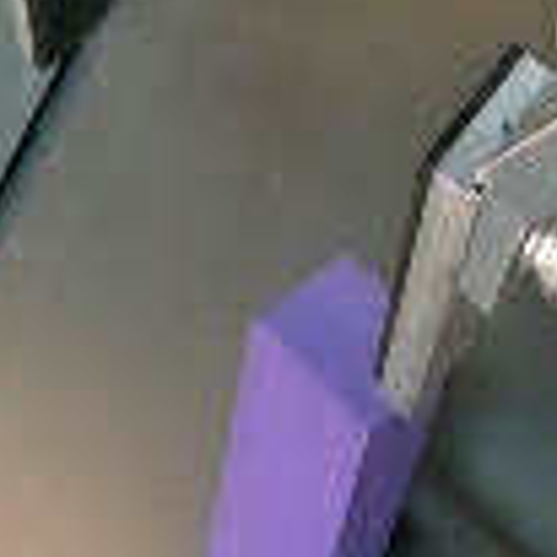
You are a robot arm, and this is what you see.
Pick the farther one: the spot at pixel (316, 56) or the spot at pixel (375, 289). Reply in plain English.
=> Measured from the camera, the farther of the spot at pixel (316, 56) and the spot at pixel (375, 289) is the spot at pixel (316, 56).
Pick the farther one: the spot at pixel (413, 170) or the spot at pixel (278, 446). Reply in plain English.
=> Measured from the camera, the farther of the spot at pixel (413, 170) and the spot at pixel (278, 446) is the spot at pixel (413, 170).
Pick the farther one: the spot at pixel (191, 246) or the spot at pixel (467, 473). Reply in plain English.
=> Measured from the camera, the farther of the spot at pixel (191, 246) and the spot at pixel (467, 473) is the spot at pixel (191, 246).
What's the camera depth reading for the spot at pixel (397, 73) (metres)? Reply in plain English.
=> Along the camera's viewing axis, the spot at pixel (397, 73) is 0.274 m out.
